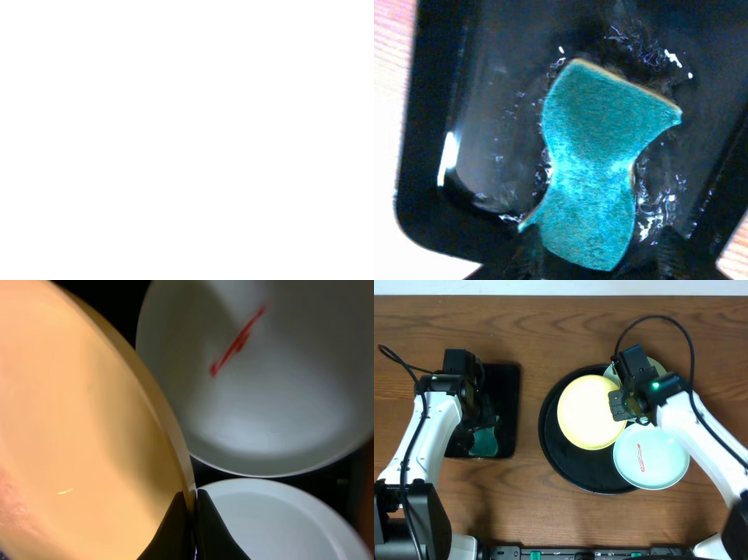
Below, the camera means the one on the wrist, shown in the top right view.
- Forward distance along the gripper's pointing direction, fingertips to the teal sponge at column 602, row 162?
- 2.0 in
